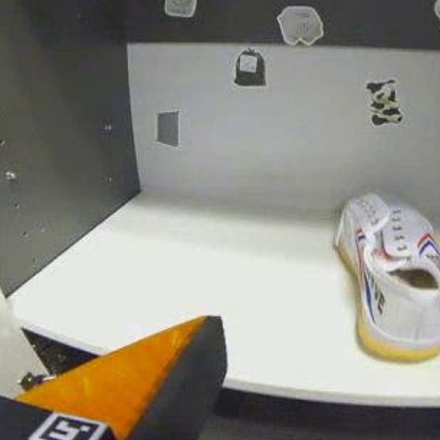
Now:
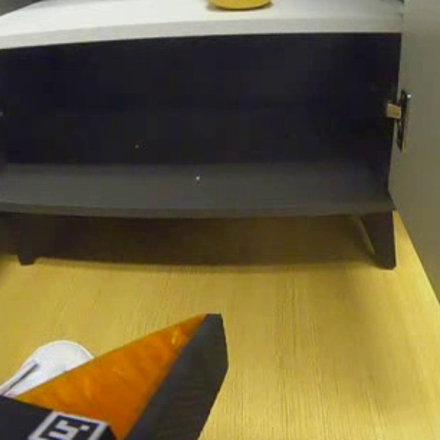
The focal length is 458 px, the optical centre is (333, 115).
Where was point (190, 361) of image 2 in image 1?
on the gripper
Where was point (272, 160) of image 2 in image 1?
out of view
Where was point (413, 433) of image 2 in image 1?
out of view
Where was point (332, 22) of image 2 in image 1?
out of view
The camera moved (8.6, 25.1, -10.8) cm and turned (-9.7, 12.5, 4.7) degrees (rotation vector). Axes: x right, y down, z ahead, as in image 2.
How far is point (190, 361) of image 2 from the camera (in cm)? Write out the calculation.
Same point in image 1: it moves with the camera, so can't triangulate
Depth by eye ≈ 11.0 cm
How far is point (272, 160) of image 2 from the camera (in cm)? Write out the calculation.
Same point in image 1: out of view, so can't triangulate
Depth by eye ≈ 52.8 cm
